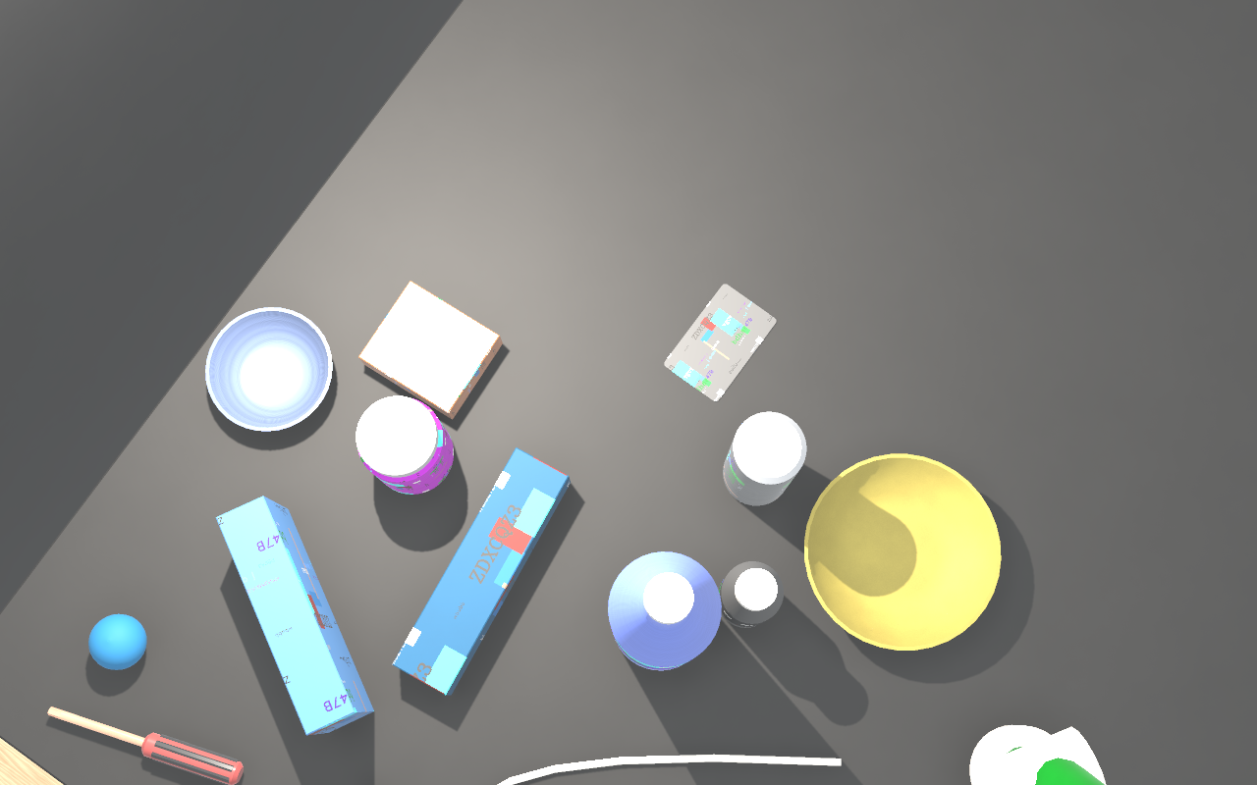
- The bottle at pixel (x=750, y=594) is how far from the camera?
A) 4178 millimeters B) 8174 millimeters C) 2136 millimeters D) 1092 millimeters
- D) 1092 millimeters
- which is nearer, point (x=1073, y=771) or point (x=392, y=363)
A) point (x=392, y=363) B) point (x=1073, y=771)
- B) point (x=1073, y=771)
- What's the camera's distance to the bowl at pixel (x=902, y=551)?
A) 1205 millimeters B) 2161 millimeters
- A) 1205 millimeters
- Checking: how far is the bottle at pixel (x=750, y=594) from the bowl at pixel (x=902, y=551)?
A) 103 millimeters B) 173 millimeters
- B) 173 millimeters
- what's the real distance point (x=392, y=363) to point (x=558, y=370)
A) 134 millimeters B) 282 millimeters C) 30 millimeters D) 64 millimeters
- A) 134 millimeters
